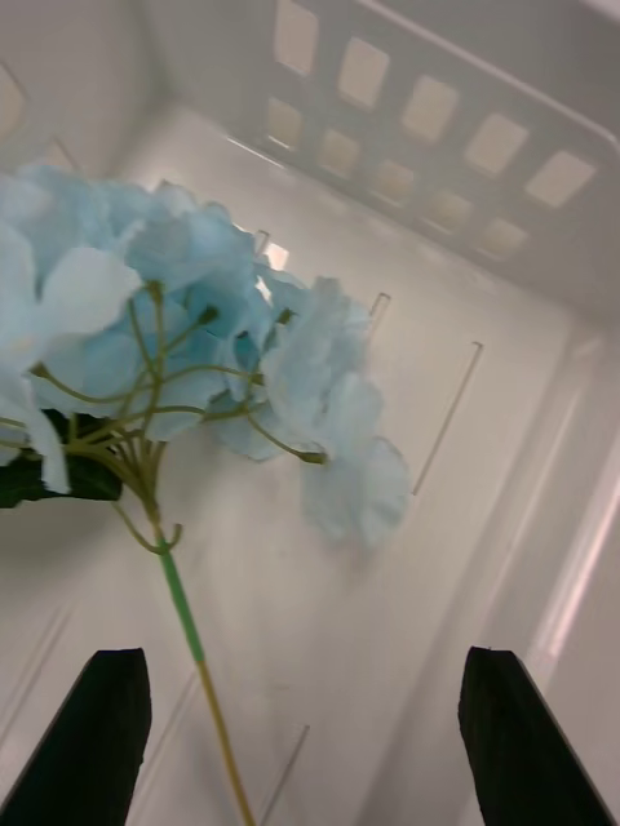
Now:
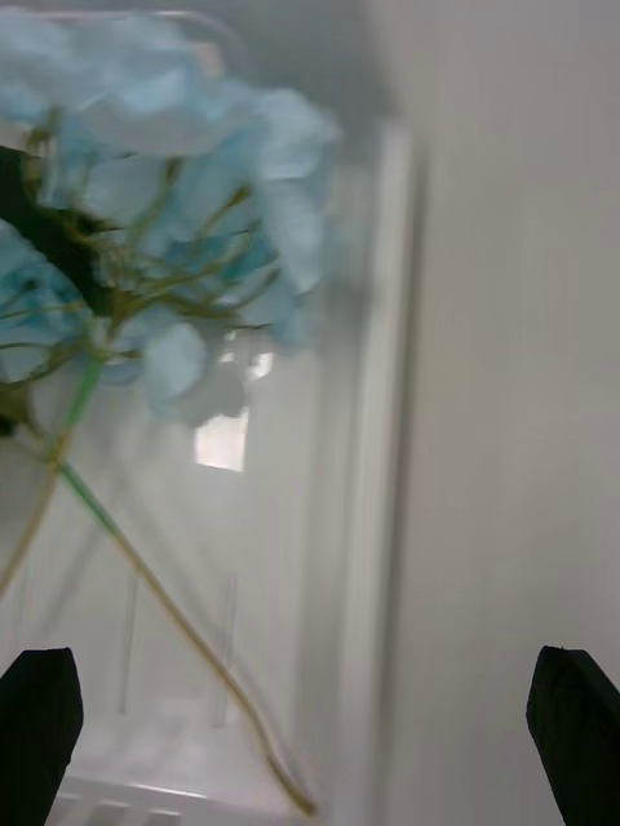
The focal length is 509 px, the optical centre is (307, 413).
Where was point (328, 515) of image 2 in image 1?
[437, 692]
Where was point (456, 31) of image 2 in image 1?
out of view
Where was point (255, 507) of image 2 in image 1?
[361, 655]
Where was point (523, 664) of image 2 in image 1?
out of view
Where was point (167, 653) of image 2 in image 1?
[197, 792]
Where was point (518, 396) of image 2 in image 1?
out of view
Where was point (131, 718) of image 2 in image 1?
out of view
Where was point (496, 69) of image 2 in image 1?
out of view
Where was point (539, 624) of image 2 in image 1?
out of view
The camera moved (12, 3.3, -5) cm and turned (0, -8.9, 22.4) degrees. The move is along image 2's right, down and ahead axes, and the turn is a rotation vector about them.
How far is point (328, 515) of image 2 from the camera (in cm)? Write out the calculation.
In image 1: (437, 692)
Lens distortion: small
With the camera's turn undone = (437, 692) rotated by (0, 8.9, -22.4) degrees = (630, 620)
Shift in x = 630 - 328 = 302 px
Pixels from centre = 630 - 307 = 323 px
Depth = (focal length * move right - pixels from centre * move ahead) / shift = (509 * 12 - 323 * (-5)) / 302 = (6108 - (-1615)) / 302 = 7723 / 302 = 25.6 cm
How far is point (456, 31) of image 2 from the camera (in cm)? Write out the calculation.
In image 1: out of view, so can't triangulate
Depth by eye: about 27.1 cm
